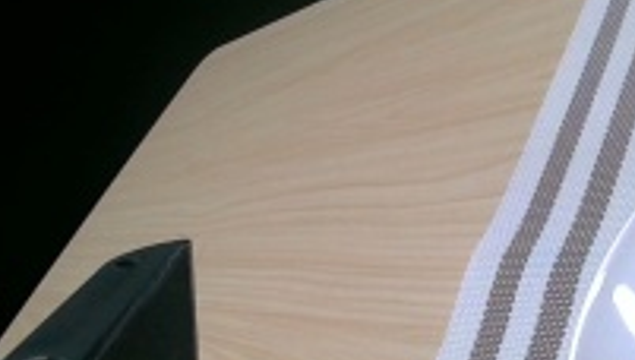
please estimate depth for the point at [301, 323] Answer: around 32 cm
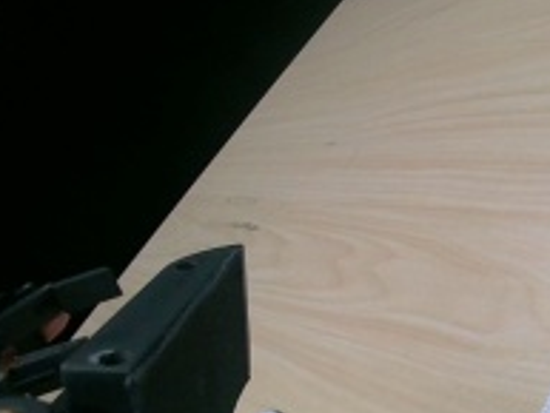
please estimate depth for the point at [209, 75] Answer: around 130 cm
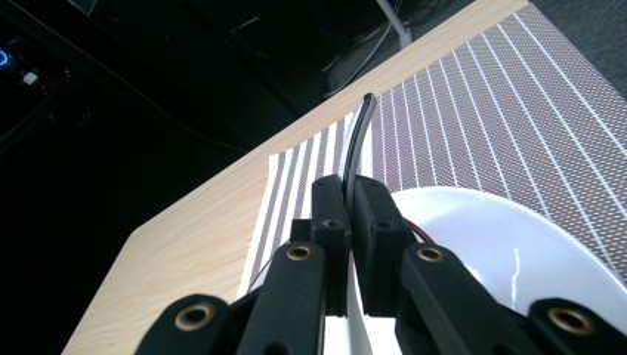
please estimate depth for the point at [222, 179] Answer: around 51 cm
